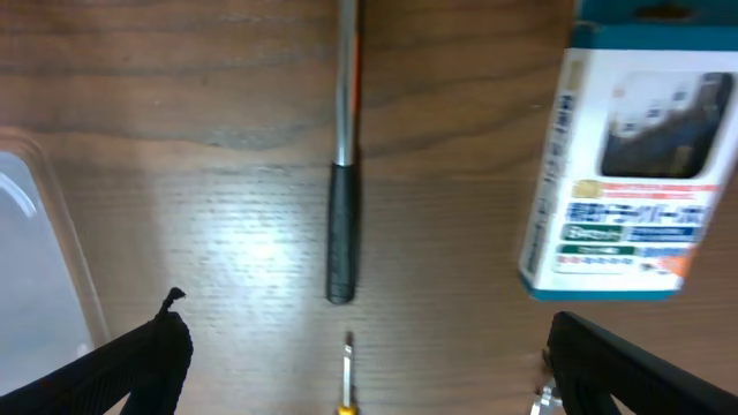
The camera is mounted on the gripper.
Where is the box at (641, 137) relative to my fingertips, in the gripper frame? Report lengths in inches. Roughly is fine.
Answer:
right by 5, then up by 1, then forward by 4
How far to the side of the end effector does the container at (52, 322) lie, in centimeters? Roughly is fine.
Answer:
left by 19
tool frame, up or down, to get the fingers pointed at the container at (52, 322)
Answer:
down
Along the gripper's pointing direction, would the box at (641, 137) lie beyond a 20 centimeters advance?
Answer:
nope
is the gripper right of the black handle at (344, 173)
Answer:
yep
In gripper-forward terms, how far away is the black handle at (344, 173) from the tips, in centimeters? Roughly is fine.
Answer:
10
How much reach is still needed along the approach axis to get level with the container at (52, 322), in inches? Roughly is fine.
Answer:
4
